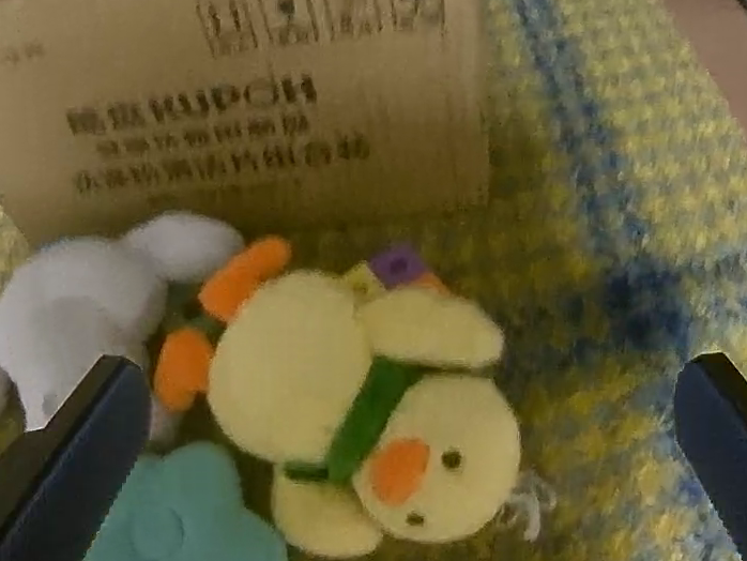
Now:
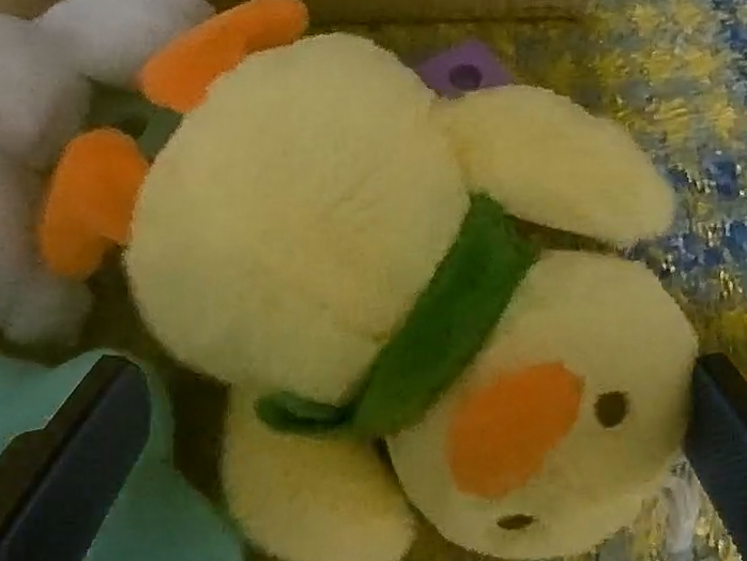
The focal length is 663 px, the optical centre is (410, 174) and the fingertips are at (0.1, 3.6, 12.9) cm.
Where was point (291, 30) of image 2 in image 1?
[282, 264]
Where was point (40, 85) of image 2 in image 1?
[139, 288]
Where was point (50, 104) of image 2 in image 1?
[146, 299]
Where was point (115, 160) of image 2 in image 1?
[195, 347]
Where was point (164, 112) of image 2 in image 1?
[216, 320]
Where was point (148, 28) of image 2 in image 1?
[200, 251]
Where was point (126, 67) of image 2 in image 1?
[189, 276]
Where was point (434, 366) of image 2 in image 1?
[361, 442]
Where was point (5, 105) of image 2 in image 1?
[121, 302]
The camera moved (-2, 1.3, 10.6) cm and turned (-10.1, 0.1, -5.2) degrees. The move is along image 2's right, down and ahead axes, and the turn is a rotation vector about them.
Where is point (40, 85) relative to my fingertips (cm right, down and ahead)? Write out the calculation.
In image 1: (139, 288)
Lens distortion: too large to triangulate
Depth ~ 14.0 cm
Right of the camera ~ -8.9 cm
Down from the camera ~ -2.2 cm
From the fingertips = (right, down, depth) - fingertips = (-8.9, -2.2, 14.0) - (0.1, 3.6, 12.9) = (-9.0, -5.8, 1.1) cm
Between the fingers? no
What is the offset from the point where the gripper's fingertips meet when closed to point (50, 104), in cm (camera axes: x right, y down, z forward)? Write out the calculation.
In image 1: (146, 299)
Lens distortion: too large to triangulate
Depth ~ 14.1 cm
Right of the camera ~ -8.6 cm
Down from the camera ~ -1.7 cm
From the fingertips = (right, down, depth) - fingertips = (-8.6, -1.7, 14.1) - (0.1, 3.6, 12.9) = (-8.7, -5.3, 1.2) cm
Between the fingers? no
